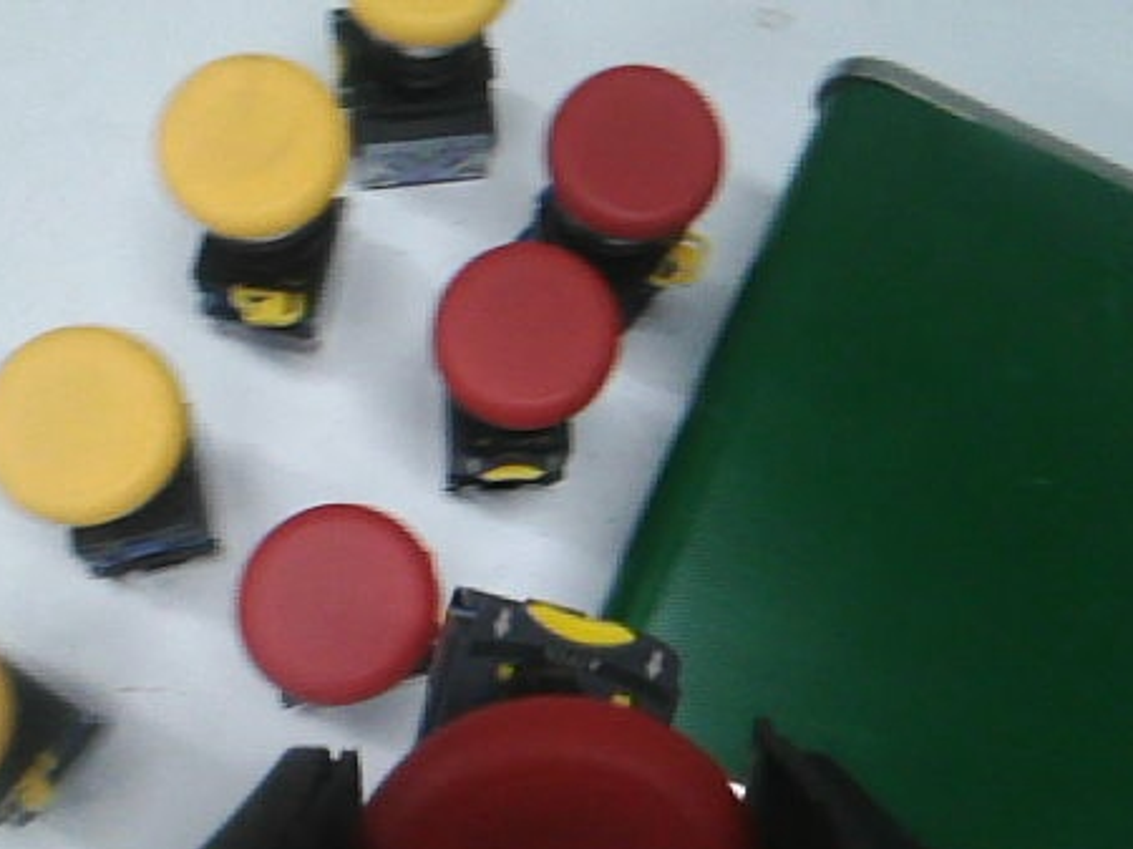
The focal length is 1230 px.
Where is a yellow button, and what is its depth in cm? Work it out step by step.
Position in the image: (255, 127)
Endpoints: (159, 147), (348, 147)
Size in the image = 348 − 159 = 189 px
Actual size ≈ 3.7 cm
Depth = focal length × actual size ÷ size in the image = 1230 × 3.7 ÷ 189 = 24.1 cm
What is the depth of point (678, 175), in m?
0.26
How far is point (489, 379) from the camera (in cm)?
24.4
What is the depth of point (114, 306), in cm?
31.6
